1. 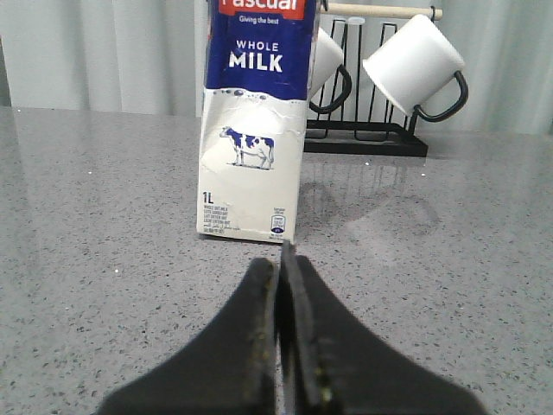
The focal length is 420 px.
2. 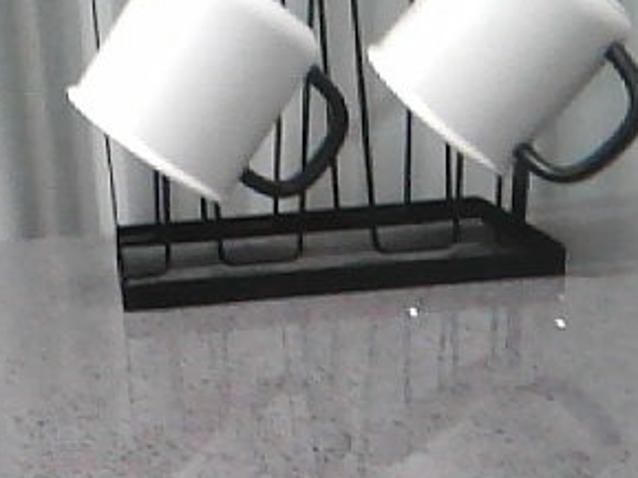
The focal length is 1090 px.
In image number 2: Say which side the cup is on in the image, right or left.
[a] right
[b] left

b

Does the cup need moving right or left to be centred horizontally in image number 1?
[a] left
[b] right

a

